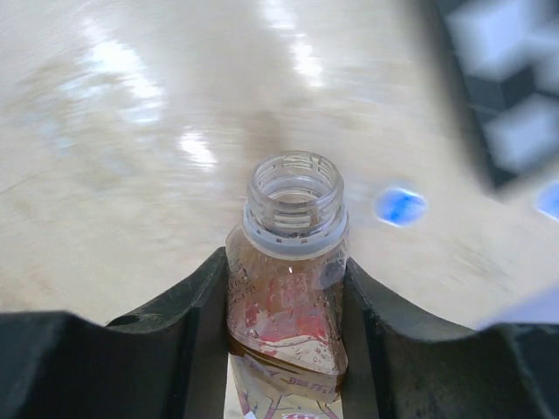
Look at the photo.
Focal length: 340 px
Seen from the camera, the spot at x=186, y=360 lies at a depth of 7.5 cm.
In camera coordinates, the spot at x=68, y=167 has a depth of 20.3 cm.
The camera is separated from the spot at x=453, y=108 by 21.4 cm.
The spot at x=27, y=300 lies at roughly 25.5 cm from the camera.
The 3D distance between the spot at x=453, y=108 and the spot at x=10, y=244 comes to 30.2 cm.
